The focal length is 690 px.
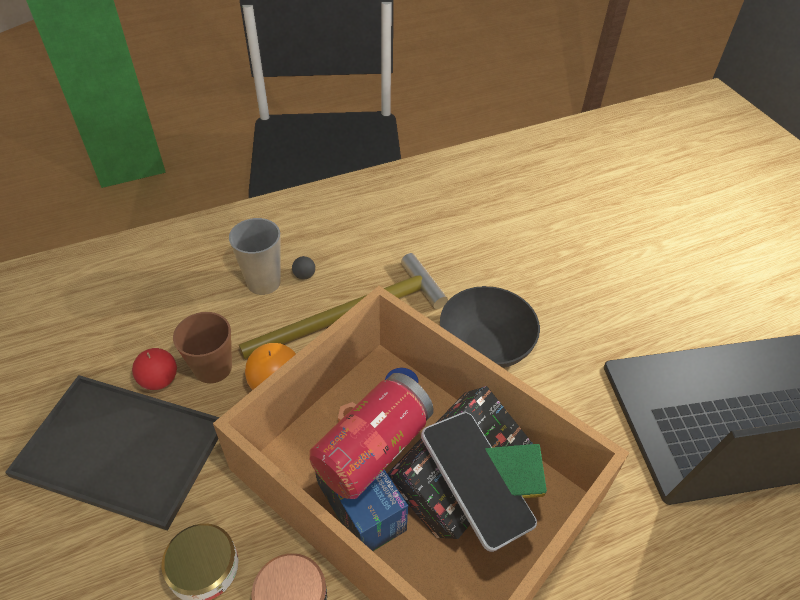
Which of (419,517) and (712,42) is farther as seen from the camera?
(712,42)

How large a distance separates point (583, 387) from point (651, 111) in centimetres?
76.2

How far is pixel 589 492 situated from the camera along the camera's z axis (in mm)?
781

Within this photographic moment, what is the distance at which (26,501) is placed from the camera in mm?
888

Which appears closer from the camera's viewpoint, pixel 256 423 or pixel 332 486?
pixel 332 486

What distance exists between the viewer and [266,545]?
2.809 ft

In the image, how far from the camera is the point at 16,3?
333.8 cm

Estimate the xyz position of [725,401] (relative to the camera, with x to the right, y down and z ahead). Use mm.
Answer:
(470, 146, 992)

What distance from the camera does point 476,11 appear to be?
3574mm

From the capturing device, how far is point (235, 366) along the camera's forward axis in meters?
1.031

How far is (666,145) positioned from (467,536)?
0.940 meters

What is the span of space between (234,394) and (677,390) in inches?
25.41

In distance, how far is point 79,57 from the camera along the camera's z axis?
223.8cm

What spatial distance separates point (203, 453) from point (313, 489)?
0.157m

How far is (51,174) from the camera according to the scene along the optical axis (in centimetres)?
266.1

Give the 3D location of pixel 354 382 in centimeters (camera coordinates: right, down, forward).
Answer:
(-6.7, 12.2, 101.3)

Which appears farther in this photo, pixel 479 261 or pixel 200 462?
pixel 479 261
